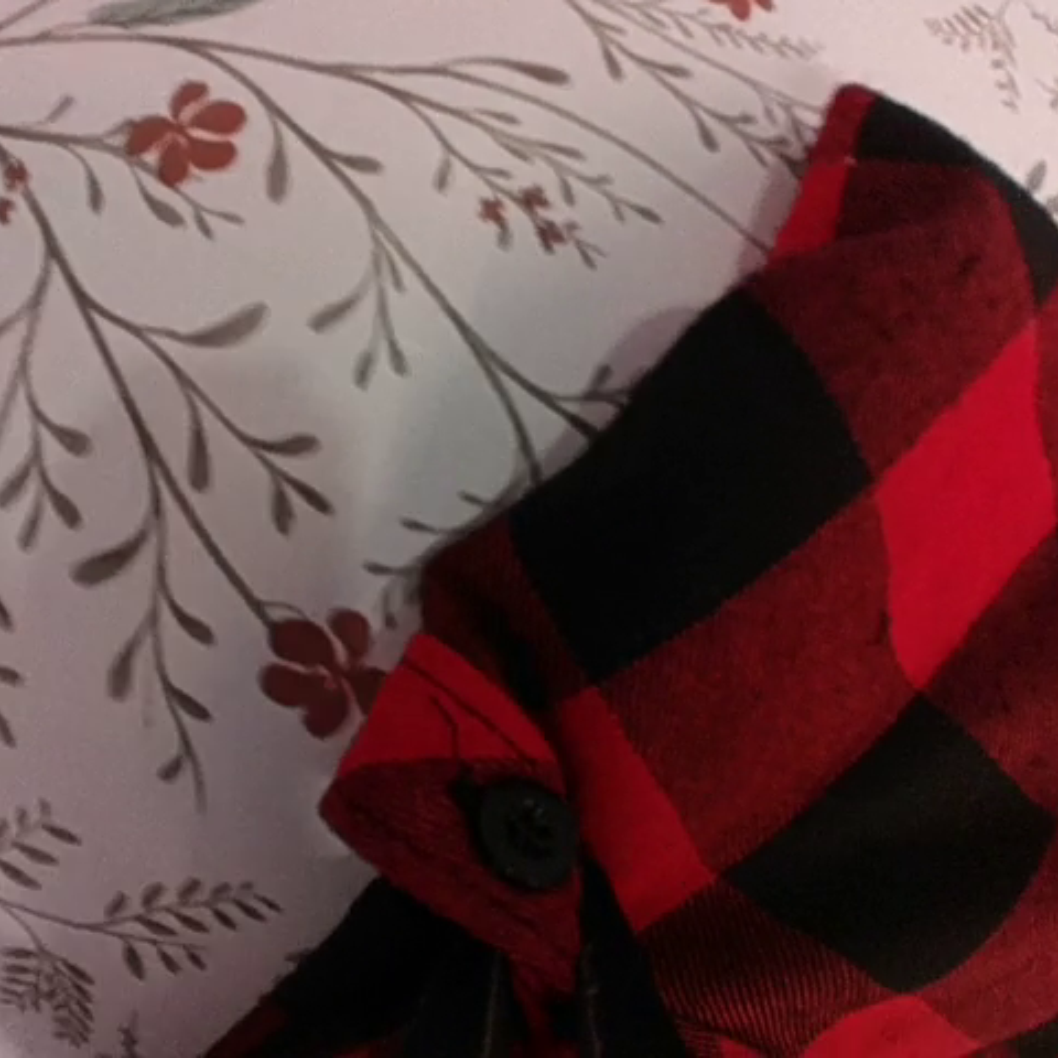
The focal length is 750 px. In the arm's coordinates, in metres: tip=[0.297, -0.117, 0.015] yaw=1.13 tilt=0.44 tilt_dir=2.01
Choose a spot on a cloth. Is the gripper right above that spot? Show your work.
Cloth: pixel (865, 649)
Going straight down, the gripper lands at: (515, 852)
Offset right in the picture ≈ 0.048 m
Offset up in the picture ≈ 0.032 m
Picture right, in the arm's axes = (cos(yaw), sin(yaw)) = (cos(1.13), sin(1.13)) = (0.427, 0.904)
Picture up, in the arm's axes = (-sin(yaw), cos(yaw)) = (-0.904, 0.427)
Move = offset right · picture right + offset up · picture up = 0.048 · (0.427, 0.904) + 0.032 · (-0.904, 0.427) = (-0.008, 0.057) m
Goal = tip + move = (0.297, -0.117) + (-0.008, 0.057) = (0.289, -0.060) m
Distance to move = √((-0.008)² + 0.057²) = 0.058 m
Lined up (within 0.02 m)? 0.058 ≥ 0.02, so no
